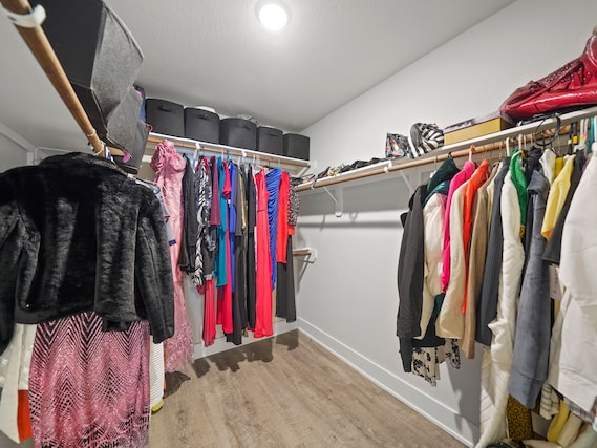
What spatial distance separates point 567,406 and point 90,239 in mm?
1854

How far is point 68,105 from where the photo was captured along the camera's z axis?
0.63 m

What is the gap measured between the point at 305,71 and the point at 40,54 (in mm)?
1524

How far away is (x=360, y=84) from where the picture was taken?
180 cm

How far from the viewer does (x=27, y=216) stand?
2.79 feet

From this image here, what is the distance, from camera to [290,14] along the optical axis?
3.97ft

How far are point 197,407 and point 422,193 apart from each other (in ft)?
6.37

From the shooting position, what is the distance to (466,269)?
922 millimetres

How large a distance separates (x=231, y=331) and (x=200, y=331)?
0.43 meters

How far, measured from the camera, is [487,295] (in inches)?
32.7

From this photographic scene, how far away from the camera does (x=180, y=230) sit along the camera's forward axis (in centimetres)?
177

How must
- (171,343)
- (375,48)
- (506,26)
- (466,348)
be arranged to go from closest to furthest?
(466,348), (506,26), (375,48), (171,343)

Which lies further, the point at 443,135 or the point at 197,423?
the point at 197,423

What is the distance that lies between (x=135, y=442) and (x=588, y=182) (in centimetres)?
198

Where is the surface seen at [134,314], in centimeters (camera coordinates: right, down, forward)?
(-64, 35, 94)

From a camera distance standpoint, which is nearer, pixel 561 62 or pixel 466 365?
pixel 561 62

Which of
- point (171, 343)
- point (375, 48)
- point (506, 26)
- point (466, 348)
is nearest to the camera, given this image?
point (466, 348)

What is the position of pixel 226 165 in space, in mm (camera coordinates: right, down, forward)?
(-583, -483, 1912)

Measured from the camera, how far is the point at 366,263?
186cm

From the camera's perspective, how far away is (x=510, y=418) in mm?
879

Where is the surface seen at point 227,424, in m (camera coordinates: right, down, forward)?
(-0.43, 1.23, 1.43)

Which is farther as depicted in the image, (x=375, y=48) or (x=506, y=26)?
(x=375, y=48)

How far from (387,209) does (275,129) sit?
4.46ft
